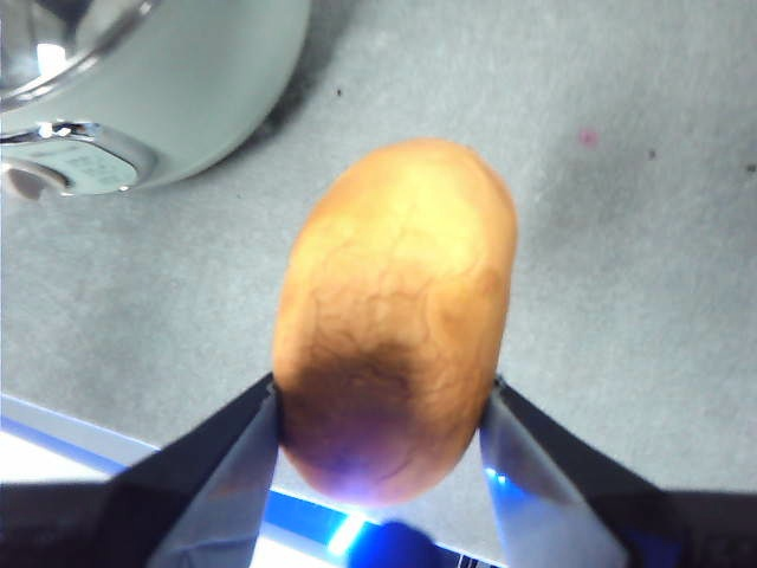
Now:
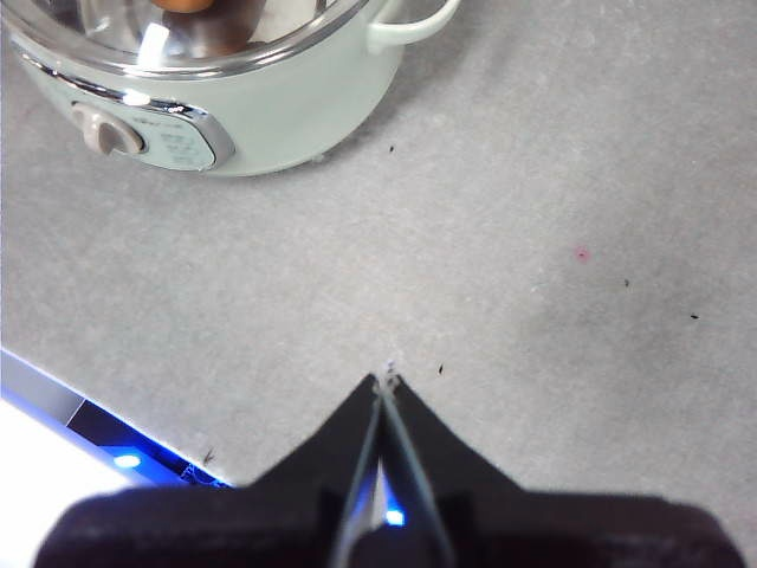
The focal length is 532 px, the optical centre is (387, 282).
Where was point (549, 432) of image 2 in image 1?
[596, 355]
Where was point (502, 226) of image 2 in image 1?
[482, 137]
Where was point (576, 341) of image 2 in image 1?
[604, 242]
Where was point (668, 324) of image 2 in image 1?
[719, 188]
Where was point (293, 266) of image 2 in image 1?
[272, 252]
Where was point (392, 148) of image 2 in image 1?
[339, 91]
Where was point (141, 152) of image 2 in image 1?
[68, 186]
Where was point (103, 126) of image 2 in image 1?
[13, 173]
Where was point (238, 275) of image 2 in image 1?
[221, 277]
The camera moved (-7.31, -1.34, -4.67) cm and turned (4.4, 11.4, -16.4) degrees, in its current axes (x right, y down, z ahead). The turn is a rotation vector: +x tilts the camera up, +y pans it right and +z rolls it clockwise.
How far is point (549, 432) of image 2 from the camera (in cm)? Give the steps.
Match in image 1: (596, 355)
Lens distortion: small
With the camera's turn undone = (596, 355) rotated by (-4.4, -11.4, 16.4) degrees = (452, 432)
Parallax in x = 452 - 549 = -97 px
Pixels from centre = 452 - 387 = 65 px
Depth = (focal length × move right - pixels from centre × move ahead) / parallax = (532 × (-7.31) - 65 × (-4.67)) / (-97) = (-3888.92 - (-303.55)) / (-97) = -3585.37 / (-97) = 37.0 cm
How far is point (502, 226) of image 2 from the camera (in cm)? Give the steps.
Match in image 1: (482, 137)
Lens distortion: small
With the camera's turn undone = (482, 137) rotated by (-4.4, -11.4, 16.4) degrees = (406, 199)
Parallax in x = 406 - 502 = -96 px
Pixels from centre = 406 - 387 = 19 px
Depth = (focal length × move right - pixels from centre × move ahead) / parallax = (532 × (-7.31) - 19 × (-4.67)) / (-96) = (-3888.92 - (-88.73)) / (-96) = -3800.19 / (-96) = 39.6 cm
